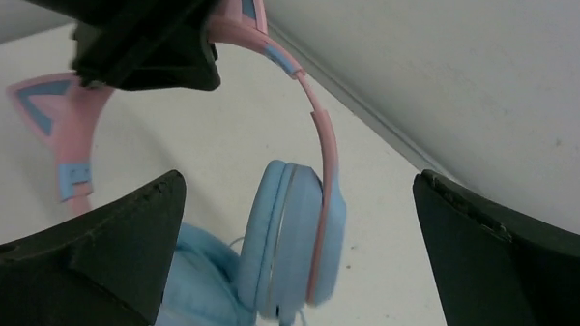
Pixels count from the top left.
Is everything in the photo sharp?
No, it's rather soft and blurry.
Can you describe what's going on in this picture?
A pink and pale blue pair of headphones is seen up close against a plain, light-coloured background. A dark, blurry object reaches in from the upper left near the headband, and black gripper fingers show at the left and right edges.
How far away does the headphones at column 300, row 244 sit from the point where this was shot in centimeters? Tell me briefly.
About 20.2 cm.
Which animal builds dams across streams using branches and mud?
Beavers build dams out of branches and mud.
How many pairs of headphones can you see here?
There is one pair of headphones.
